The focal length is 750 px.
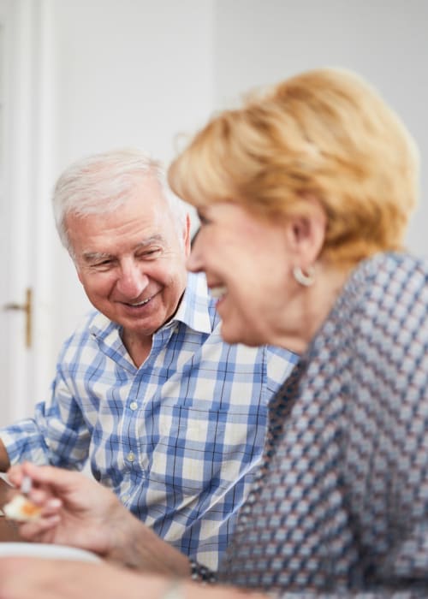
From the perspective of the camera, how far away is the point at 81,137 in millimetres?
3229

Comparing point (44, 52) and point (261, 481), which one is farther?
point (44, 52)

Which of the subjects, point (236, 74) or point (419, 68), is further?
point (236, 74)

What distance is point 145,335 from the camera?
64.7 inches

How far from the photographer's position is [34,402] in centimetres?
310

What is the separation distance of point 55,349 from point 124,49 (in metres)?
1.35

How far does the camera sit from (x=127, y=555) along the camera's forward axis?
1.12 m

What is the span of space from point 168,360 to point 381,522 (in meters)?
0.82

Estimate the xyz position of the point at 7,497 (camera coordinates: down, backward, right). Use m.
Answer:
(0.38, -1.44, -0.39)

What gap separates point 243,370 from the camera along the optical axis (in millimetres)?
1502

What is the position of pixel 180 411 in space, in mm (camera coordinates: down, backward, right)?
(226, -1527, -68)

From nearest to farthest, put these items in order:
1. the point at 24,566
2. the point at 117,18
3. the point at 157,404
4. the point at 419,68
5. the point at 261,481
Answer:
the point at 24,566, the point at 261,481, the point at 157,404, the point at 419,68, the point at 117,18

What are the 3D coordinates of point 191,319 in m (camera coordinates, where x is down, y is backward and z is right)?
(0.04, -1.57, -0.05)

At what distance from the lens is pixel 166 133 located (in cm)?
338

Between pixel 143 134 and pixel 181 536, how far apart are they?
7.30ft

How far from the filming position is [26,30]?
3098 mm

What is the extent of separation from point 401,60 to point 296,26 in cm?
54

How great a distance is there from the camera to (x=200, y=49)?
11.2 ft

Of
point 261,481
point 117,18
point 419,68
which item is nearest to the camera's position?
point 261,481

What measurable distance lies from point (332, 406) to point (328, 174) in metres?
0.27

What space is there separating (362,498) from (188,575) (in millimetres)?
417

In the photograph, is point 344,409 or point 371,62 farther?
point 371,62

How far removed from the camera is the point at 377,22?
9.44 feet
